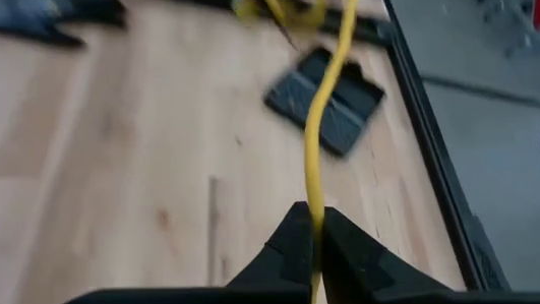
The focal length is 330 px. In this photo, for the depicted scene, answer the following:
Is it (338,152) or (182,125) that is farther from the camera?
(338,152)

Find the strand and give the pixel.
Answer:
(312,148)

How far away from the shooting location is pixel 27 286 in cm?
31.0

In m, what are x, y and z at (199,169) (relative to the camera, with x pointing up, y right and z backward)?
(-0.022, -0.088, -0.422)

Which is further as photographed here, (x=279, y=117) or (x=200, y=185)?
(x=279, y=117)

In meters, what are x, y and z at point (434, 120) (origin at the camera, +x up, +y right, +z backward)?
(0.058, 0.302, -0.591)

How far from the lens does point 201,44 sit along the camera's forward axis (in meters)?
0.53

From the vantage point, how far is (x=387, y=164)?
51.9cm

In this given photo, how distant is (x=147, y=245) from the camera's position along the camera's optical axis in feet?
1.17

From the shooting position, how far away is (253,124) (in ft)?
1.58

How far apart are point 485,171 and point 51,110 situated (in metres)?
1.97

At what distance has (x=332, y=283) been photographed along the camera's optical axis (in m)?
0.08

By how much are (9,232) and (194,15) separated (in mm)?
406

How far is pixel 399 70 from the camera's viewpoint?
64.3 centimetres

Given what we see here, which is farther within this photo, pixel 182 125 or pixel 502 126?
pixel 502 126

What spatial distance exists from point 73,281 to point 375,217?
36.9 centimetres

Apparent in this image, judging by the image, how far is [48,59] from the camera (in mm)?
441

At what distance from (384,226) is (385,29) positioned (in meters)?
0.43
